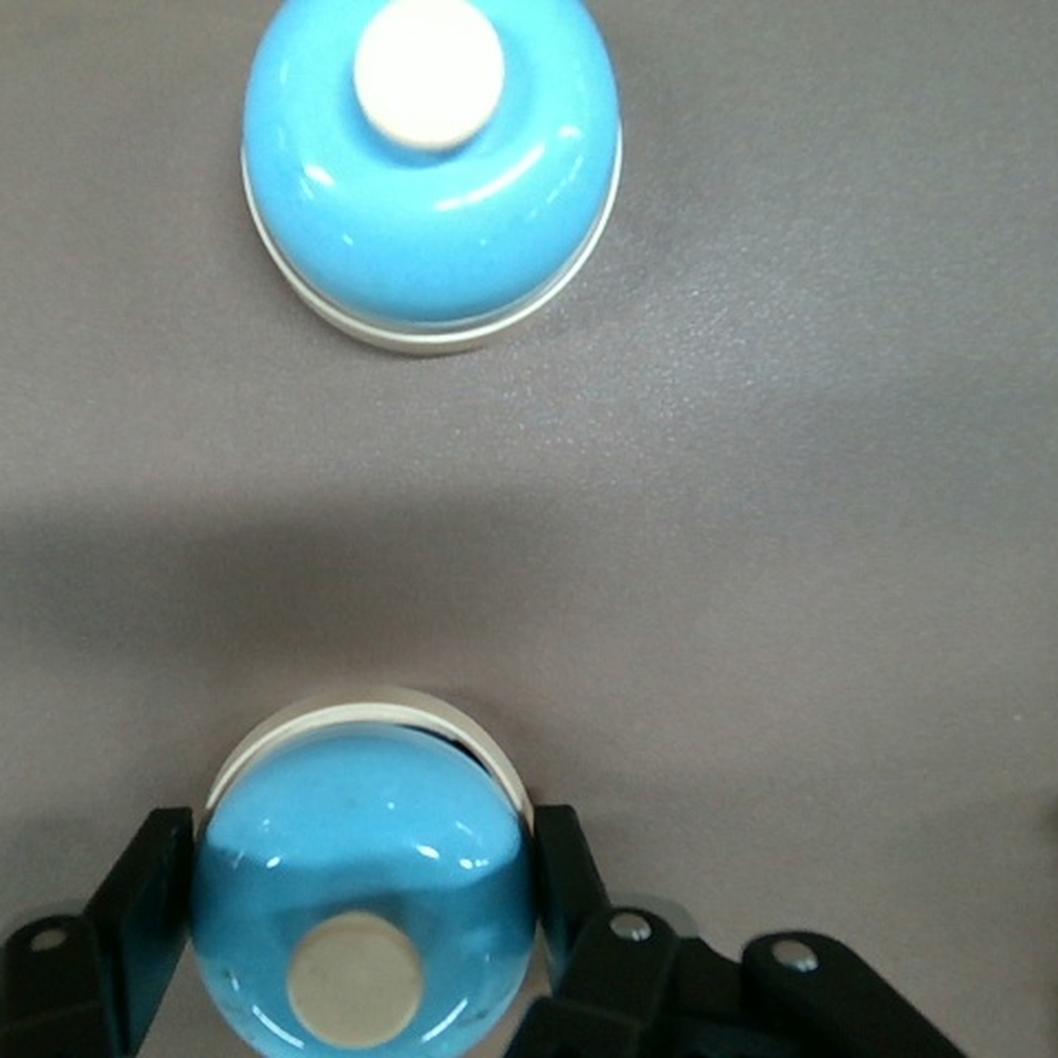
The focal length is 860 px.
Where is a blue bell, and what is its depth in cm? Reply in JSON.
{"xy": [362, 871], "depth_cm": 12.6}
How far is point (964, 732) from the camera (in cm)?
15.8
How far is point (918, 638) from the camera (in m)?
0.16
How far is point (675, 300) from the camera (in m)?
0.15
